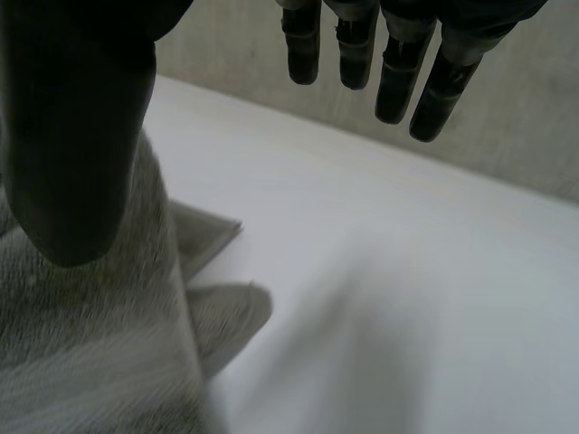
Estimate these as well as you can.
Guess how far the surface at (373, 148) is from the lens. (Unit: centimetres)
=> Estimated at 63.2 cm.
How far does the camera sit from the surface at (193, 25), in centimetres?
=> About 80.2 cm.
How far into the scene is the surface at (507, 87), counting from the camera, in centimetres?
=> Maybe 53.8 cm.
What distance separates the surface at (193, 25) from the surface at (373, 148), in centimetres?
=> Approximately 50.9 cm.
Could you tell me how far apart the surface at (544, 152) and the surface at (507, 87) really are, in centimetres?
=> It's about 11.5 cm.
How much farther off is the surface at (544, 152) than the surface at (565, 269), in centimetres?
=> Close to 16.4 cm.
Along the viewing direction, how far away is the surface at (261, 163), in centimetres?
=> It's 50.8 cm away.
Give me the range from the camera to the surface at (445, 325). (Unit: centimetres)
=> I'd estimate 28.9 cm.
